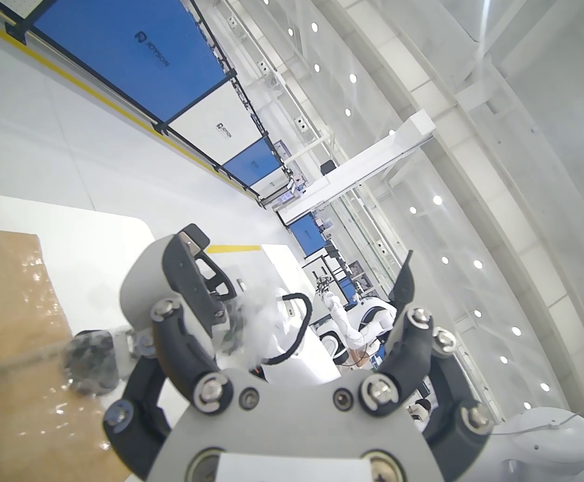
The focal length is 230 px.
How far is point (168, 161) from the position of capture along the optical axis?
2.542 m

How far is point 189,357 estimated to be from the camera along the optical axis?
72 mm

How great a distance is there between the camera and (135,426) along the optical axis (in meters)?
0.064

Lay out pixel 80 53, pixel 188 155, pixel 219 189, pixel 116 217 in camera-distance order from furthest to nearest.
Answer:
pixel 219 189 → pixel 188 155 → pixel 80 53 → pixel 116 217

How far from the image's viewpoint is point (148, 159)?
7.104 ft

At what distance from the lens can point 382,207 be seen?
6783 millimetres

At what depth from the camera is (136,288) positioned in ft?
0.279

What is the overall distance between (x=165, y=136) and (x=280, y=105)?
4.051 metres

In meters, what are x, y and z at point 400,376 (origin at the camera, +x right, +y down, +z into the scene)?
(0.031, 0.039, 0.062)

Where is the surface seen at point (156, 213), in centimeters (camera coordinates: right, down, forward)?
(-113.0, -22.7, 185.8)

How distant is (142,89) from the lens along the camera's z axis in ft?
6.941

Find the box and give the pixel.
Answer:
[25,331]

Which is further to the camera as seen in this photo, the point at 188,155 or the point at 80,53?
the point at 188,155

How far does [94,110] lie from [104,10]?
713 mm

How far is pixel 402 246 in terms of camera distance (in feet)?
21.833

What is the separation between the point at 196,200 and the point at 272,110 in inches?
173.42

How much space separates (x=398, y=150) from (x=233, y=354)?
5.588 metres

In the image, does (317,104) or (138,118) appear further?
(317,104)
